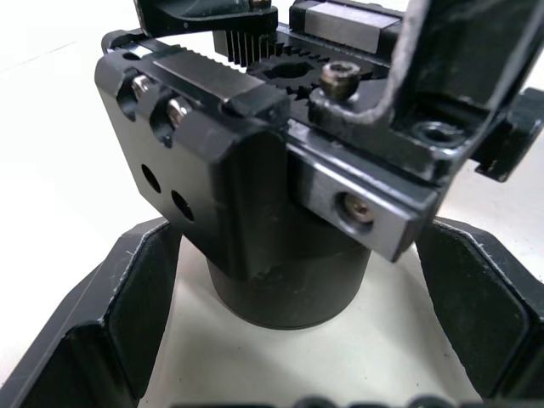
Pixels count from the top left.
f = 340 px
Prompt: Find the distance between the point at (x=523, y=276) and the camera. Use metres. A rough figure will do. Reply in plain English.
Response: About 0.06 m.

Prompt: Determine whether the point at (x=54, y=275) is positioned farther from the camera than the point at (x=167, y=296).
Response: yes

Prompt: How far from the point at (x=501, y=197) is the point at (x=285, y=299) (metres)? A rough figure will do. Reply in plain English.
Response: ~0.09 m

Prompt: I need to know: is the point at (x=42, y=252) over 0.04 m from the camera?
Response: yes

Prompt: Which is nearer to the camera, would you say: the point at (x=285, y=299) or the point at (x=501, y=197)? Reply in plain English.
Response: Going with the point at (x=285, y=299).

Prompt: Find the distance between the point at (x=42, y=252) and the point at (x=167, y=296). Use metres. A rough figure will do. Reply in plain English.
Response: Looks like 0.06 m.

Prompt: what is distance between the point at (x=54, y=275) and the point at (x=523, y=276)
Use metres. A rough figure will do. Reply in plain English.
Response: About 0.12 m, straight-line.

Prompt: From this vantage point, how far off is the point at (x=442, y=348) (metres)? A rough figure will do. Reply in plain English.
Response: It's 0.09 m away.

